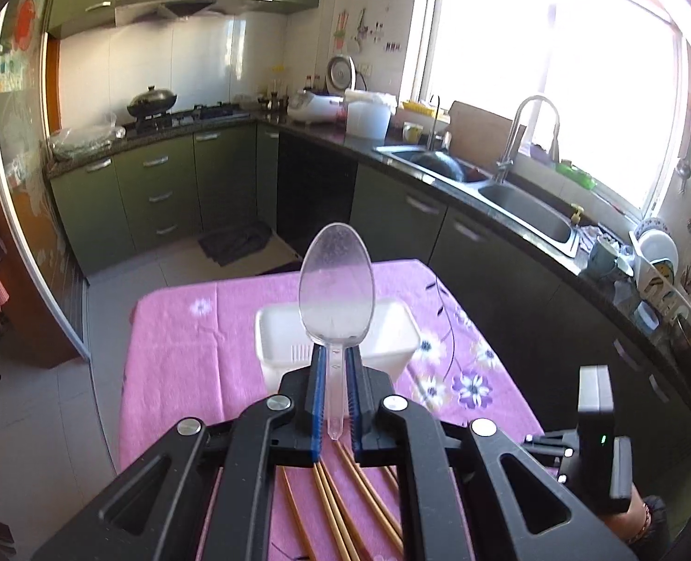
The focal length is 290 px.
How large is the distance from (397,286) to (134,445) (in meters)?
0.517

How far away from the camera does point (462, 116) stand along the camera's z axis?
3.667 ft

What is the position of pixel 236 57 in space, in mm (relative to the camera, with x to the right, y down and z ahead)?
(-775, -1624, 1497)

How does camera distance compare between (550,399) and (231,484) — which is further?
(550,399)

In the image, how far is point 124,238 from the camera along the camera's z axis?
4.271 ft

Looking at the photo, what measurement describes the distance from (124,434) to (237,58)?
2274mm

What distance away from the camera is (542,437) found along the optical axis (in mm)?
208

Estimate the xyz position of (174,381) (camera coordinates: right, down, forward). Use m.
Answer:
(-0.236, 0.141, 0.328)

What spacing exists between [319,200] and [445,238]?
2.169ft

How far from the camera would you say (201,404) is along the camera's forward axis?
31.3 centimetres

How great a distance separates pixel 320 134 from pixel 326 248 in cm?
119.5

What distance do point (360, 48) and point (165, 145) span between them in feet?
4.172

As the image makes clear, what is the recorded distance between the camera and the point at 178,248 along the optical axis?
1637 millimetres

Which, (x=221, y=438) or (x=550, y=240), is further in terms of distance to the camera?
(x=550, y=240)

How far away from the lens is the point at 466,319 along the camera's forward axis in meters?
0.502

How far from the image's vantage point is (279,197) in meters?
1.582

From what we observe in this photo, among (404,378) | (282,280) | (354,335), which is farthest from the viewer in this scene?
(282,280)

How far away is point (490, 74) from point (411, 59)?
0.447 metres

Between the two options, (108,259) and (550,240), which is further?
(108,259)

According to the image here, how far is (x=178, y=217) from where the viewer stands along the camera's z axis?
4.900ft

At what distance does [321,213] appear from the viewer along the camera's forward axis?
1.320m

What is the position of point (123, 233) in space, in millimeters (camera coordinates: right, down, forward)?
(-1288, -272, 1284)

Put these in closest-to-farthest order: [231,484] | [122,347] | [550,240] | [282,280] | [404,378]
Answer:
[231,484]
[404,378]
[282,280]
[550,240]
[122,347]
